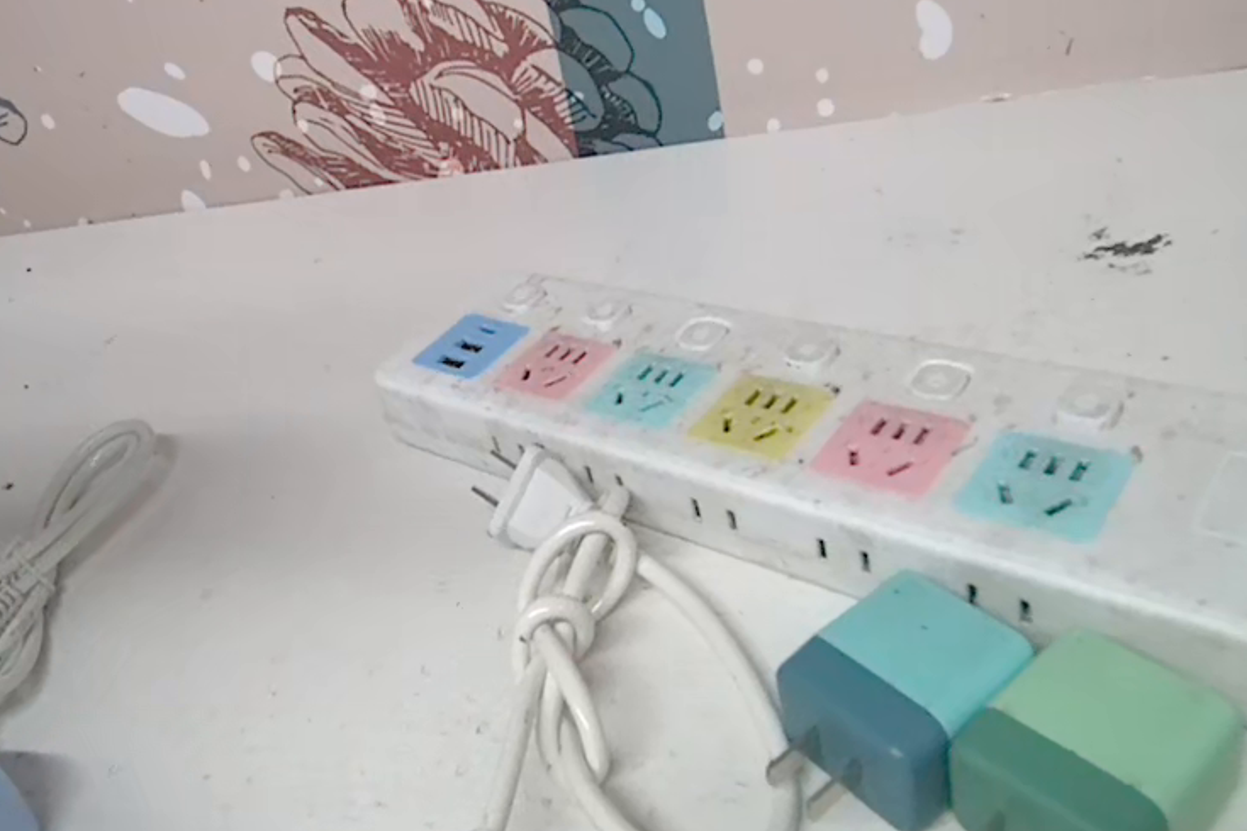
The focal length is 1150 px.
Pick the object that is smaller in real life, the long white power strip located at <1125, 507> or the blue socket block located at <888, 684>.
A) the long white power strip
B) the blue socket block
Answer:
B)
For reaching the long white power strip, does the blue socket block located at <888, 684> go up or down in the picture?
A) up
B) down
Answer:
A)
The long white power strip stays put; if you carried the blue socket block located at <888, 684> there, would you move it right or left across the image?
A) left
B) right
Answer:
B)
